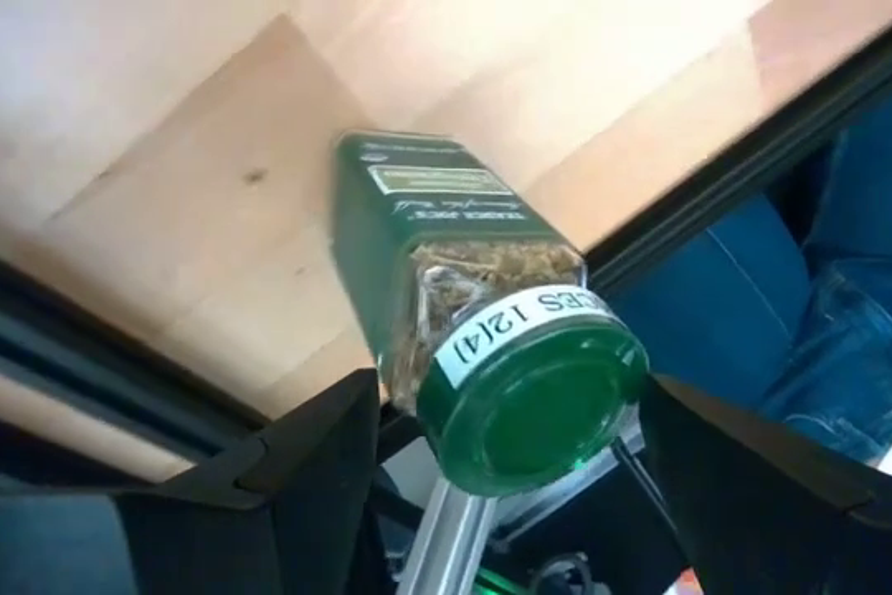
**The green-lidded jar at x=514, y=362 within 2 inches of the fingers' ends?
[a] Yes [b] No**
[a] Yes

